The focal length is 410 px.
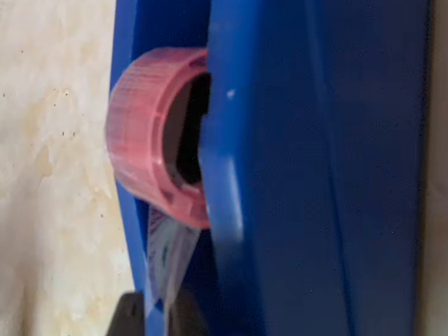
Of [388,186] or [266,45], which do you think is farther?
[388,186]

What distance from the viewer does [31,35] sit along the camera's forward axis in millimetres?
366

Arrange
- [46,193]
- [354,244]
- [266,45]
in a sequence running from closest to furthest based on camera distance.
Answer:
[266,45], [354,244], [46,193]

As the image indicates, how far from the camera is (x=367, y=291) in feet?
0.35

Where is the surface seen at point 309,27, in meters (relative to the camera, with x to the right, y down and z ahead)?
(0.017, -0.027, 0.085)

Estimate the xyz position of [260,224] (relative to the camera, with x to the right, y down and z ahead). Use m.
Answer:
(0.006, 0.009, 0.083)

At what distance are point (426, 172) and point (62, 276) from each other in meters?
0.24

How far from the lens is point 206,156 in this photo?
0.267 ft

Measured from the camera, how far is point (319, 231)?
0.307ft

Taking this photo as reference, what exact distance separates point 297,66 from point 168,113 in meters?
0.03

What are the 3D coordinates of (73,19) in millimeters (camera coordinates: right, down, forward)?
(-119, -108, 298)

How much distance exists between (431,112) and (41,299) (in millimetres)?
290

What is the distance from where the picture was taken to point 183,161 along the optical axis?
0.293 feet

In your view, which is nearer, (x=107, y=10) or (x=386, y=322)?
(x=386, y=322)

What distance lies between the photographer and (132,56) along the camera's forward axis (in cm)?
10.6

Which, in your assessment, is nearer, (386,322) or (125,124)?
(125,124)

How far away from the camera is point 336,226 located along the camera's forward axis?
9.7cm

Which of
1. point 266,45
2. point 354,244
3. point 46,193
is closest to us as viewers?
point 266,45

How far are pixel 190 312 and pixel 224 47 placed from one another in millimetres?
53

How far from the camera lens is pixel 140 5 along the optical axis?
106mm

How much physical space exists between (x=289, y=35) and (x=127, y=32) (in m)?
0.05

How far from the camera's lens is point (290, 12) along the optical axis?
0.08 metres

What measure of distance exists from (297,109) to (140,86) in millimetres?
33
